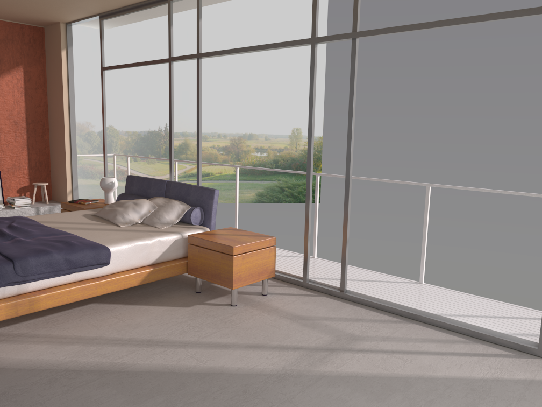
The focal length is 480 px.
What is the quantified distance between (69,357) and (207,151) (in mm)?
21975

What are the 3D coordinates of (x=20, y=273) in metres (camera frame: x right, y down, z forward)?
(-1.82, 0.51, 3.47)

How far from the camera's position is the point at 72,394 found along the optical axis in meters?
2.80

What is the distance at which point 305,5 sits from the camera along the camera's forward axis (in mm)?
24443

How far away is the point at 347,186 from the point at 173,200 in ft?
6.19

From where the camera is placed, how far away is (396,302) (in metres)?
4.25

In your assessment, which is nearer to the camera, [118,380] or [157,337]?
[118,380]

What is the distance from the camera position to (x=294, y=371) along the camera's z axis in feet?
10.3

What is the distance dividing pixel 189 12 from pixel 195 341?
2294cm

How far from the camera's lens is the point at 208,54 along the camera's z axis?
5.42m

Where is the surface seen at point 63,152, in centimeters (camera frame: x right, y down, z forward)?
(-341, -84, 783)

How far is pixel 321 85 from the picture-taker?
25203 mm

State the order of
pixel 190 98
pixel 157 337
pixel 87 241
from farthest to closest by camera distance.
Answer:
pixel 190 98, pixel 87 241, pixel 157 337

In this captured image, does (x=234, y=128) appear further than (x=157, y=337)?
Yes

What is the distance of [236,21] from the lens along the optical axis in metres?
24.1

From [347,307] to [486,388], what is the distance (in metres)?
1.50

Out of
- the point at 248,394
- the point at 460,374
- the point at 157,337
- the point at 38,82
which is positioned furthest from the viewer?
the point at 38,82

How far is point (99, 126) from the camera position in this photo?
2384cm

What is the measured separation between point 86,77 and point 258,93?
8.56 m

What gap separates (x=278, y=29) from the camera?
80.1 ft

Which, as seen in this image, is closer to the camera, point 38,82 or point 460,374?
point 460,374

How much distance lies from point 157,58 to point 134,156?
1735 cm

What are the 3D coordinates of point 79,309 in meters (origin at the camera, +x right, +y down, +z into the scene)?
(-1.65, 0.91, 4.10)
